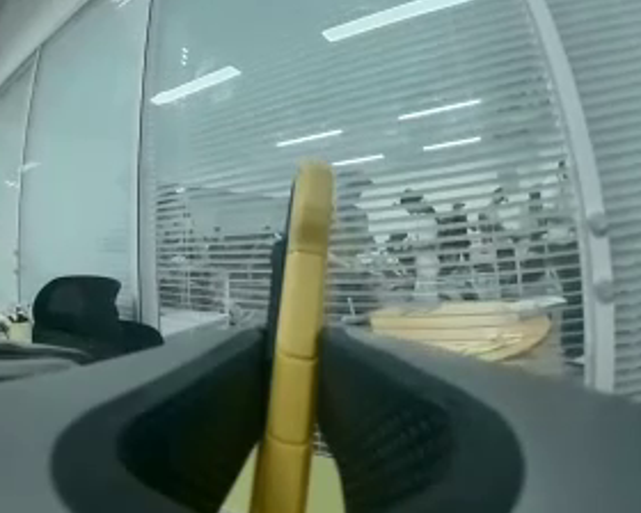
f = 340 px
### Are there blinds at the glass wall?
Yes, horizontal slatted blinds cover much of the glass wall.

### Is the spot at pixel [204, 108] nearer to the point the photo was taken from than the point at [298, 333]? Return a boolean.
false

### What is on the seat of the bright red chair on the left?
The chair on the left is black, not red, and nothing can be made out on its seat.

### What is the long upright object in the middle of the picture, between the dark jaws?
A slim yellow object with a segmented surface

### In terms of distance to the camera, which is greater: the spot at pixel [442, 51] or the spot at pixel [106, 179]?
The farther one is the spot at pixel [106, 179].

